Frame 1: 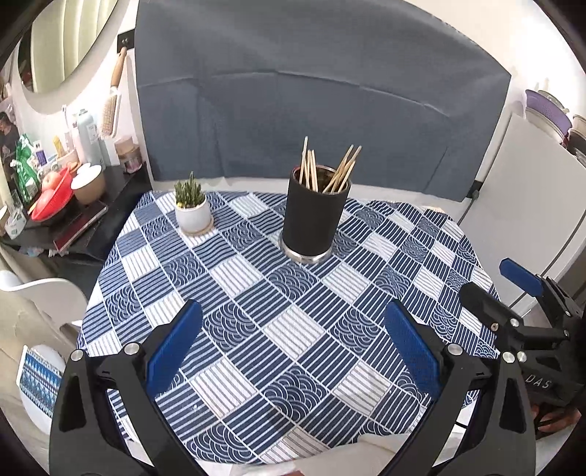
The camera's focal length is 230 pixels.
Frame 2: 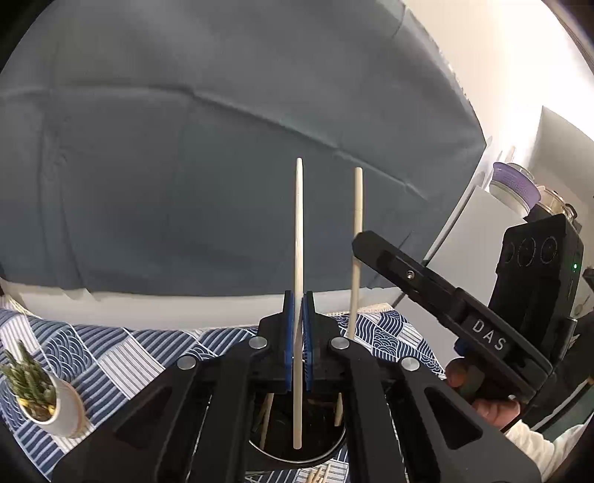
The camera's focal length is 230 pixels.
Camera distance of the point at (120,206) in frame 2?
roughly 21.7 cm
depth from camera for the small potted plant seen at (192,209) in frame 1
roughly 41.3 cm
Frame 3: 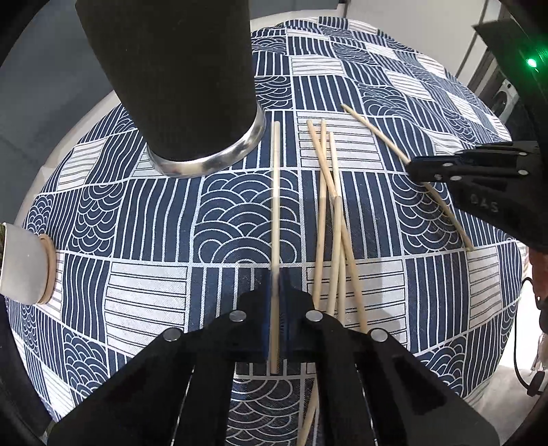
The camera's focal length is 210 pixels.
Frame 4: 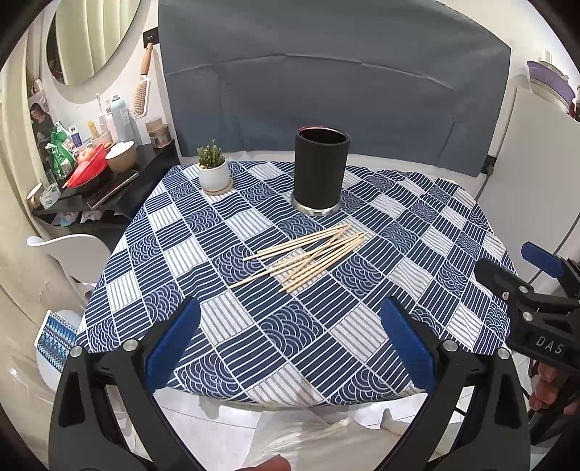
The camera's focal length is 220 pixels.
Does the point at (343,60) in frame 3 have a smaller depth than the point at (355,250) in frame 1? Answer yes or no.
yes
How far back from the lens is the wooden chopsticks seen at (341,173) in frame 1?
roughly 39.3 cm
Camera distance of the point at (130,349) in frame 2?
roughly 23.2 cm
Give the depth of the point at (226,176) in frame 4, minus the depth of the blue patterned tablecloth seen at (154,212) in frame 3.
36.4 cm
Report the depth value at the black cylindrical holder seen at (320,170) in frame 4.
roughly 40.4 cm
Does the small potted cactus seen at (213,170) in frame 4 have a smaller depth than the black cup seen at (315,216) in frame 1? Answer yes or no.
no
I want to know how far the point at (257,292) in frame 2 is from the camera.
roughly 43.2 cm
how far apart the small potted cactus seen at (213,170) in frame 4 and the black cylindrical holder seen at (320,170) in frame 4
roughly 24.2 cm
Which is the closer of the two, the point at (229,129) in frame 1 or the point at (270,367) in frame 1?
the point at (270,367) in frame 1
